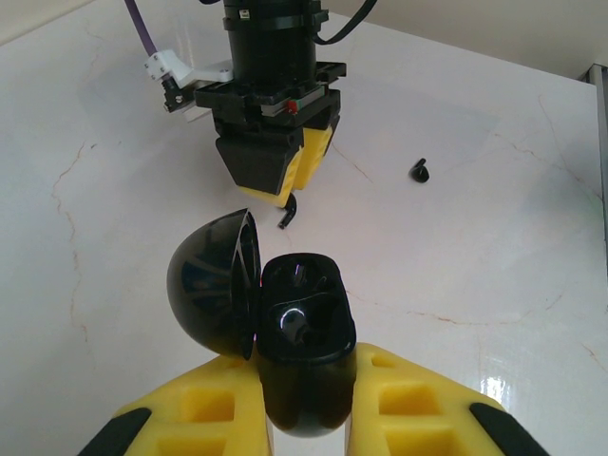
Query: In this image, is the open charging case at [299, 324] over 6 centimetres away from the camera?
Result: yes
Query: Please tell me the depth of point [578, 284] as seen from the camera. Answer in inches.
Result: 12.1 inches
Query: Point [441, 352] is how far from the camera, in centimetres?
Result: 26.4 centimetres
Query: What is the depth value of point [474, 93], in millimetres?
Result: 468 millimetres
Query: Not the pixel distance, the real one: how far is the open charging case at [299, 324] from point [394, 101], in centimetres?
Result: 41.5 centimetres
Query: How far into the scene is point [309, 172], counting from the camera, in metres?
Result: 0.312 metres
